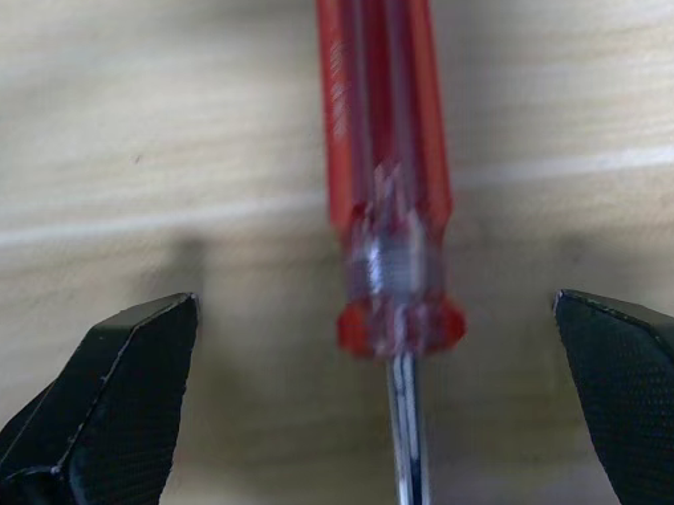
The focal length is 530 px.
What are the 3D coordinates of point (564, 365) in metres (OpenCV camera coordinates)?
(0.043, 0.021, 0.099)

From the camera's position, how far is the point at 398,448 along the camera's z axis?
9.3 cm

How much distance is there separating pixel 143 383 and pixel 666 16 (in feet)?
0.427

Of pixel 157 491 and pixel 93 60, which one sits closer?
pixel 157 491

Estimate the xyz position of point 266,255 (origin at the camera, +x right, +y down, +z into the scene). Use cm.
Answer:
(-1.5, 0.1, 11.0)

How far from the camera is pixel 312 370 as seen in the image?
103mm

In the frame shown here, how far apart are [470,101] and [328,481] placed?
0.084 meters

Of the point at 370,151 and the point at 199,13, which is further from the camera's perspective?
the point at 199,13

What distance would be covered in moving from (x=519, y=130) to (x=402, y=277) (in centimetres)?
4.6

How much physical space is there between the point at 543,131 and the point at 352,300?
0.057 metres

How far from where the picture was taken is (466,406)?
0.318ft

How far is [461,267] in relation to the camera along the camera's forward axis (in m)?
0.107

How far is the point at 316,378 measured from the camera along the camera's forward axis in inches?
4.02

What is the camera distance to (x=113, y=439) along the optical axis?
6.5cm

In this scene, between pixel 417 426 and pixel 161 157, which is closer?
pixel 417 426

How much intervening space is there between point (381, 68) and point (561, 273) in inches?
2.12

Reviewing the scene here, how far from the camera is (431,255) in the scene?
94 mm

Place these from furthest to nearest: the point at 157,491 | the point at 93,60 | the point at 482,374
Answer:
the point at 93,60 → the point at 482,374 → the point at 157,491

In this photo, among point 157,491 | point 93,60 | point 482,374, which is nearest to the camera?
point 157,491

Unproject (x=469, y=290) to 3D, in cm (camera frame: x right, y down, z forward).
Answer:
(2.6, 0.8, 10.5)

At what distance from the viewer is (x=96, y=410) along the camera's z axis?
6.3 centimetres

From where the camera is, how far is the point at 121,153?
0.116 meters
